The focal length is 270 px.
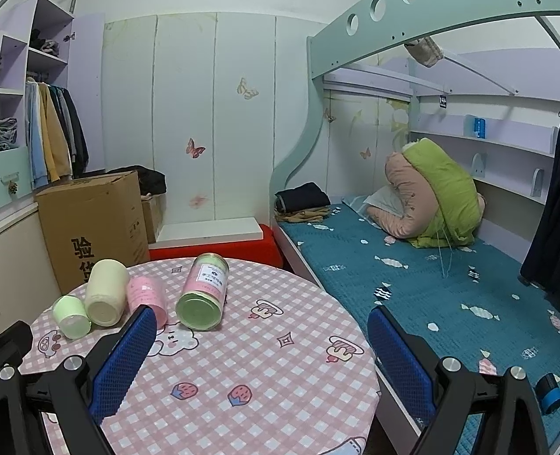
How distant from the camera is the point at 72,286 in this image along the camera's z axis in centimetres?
100.5

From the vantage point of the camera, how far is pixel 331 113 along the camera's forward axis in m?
1.765

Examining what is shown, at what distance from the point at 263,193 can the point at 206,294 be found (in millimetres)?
1524

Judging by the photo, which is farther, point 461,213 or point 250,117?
point 250,117

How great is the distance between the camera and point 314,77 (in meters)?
1.561

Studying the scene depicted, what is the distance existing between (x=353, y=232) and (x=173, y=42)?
1.643 meters

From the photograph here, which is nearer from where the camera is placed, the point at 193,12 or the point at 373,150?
the point at 193,12

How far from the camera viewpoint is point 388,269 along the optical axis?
1.126m

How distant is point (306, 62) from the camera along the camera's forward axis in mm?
1605

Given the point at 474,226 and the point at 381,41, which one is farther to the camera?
the point at 474,226

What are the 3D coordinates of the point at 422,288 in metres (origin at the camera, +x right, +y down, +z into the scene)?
(0.581, 0.240, 0.970)

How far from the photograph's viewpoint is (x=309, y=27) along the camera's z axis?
151.8 centimetres

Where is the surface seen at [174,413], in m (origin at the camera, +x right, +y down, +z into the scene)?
(-0.113, 0.206, 0.231)

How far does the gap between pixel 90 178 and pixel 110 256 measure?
16.71 inches

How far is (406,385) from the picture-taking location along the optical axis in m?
0.073

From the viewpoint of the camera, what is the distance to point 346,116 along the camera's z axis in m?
1.797

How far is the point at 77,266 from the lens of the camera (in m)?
0.980

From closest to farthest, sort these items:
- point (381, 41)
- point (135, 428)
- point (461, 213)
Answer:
point (135, 428) → point (381, 41) → point (461, 213)

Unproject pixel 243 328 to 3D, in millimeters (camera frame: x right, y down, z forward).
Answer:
(-53, 152, 384)

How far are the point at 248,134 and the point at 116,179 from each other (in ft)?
3.114

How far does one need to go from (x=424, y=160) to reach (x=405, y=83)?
0.862m

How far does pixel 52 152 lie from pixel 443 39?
252.6 cm

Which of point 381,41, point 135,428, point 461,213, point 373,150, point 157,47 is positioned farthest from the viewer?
point 373,150
